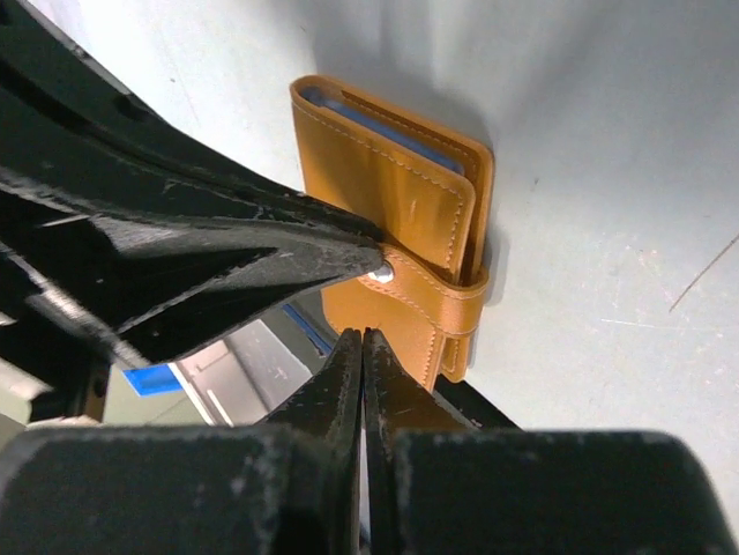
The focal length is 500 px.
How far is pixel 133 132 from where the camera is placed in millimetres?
120

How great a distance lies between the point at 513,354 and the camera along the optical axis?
16.9 cm

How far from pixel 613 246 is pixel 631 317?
2.0cm

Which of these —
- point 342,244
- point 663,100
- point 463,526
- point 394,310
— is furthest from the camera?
point 394,310

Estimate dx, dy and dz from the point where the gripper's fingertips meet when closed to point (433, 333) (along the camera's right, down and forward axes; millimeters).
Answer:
(23, 1, 19)

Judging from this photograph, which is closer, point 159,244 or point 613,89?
point 613,89

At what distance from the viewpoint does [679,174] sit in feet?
0.314

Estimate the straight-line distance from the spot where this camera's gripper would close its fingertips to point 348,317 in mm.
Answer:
57

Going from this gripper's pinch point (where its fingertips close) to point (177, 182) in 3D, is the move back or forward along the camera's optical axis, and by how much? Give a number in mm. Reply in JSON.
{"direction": "back", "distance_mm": 27}

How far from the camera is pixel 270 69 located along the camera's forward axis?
0.189 metres

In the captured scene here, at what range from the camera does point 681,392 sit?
12.3 centimetres

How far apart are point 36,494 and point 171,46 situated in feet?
0.877

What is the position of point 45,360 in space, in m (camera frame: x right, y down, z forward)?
(-0.087, 0.022, 0.132)

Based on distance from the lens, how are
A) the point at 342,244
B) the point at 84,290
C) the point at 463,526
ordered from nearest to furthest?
the point at 463,526
the point at 84,290
the point at 342,244

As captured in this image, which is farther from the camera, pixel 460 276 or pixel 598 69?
pixel 460 276

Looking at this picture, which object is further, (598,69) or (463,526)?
(598,69)

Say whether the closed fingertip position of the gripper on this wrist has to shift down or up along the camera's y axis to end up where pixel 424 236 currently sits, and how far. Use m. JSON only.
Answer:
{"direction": "up", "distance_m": 0.030}

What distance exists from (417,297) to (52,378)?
10.7 cm

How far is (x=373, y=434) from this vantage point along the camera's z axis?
7.5cm

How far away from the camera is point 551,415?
0.563 ft

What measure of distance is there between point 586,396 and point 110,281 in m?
0.143

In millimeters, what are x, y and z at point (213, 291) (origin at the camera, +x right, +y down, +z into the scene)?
(-49, 5, 155)

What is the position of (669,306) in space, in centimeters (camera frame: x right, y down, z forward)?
(6.8, 0.7, 11.3)

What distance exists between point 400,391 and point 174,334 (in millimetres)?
91

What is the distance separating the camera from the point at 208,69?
0.230 metres

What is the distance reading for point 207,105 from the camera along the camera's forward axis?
0.255 m

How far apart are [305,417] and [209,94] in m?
0.212
